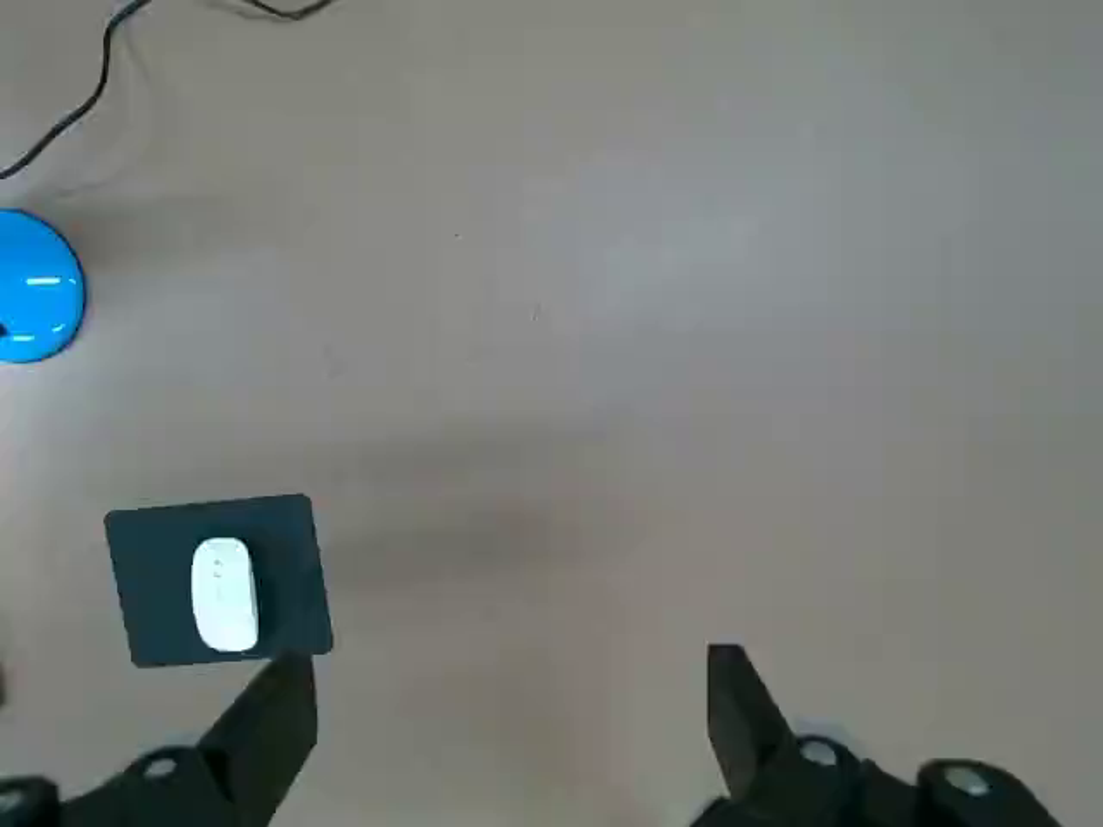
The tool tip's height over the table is 48.3cm.
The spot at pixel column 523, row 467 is 0.0cm above the table.
